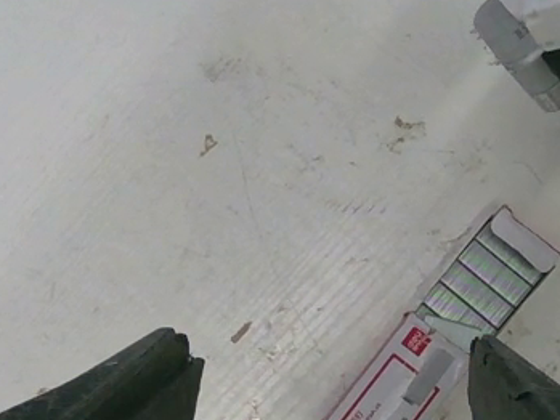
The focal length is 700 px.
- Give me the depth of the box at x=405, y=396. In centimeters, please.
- 29.3 cm
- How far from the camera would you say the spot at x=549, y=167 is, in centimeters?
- 32.5 cm
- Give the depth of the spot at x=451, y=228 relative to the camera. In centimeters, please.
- 32.5 cm
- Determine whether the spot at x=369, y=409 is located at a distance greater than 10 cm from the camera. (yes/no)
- Yes
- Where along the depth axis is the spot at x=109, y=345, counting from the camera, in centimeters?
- 33.4 cm
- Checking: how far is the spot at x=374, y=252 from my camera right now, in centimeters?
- 32.7 cm
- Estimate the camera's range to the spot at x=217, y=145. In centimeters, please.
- 34.7 cm
